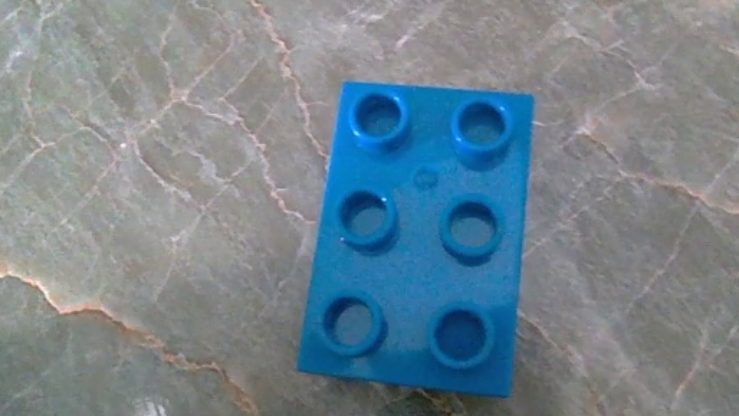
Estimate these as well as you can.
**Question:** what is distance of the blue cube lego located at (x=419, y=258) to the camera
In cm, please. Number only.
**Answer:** 8.5

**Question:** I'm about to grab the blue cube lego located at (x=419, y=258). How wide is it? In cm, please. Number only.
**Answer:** 3.1

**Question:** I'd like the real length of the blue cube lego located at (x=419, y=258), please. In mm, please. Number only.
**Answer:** 47

